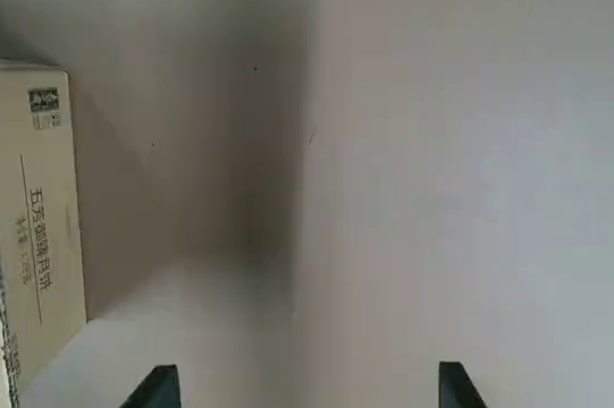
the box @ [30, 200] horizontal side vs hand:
left
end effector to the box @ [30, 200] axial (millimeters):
298
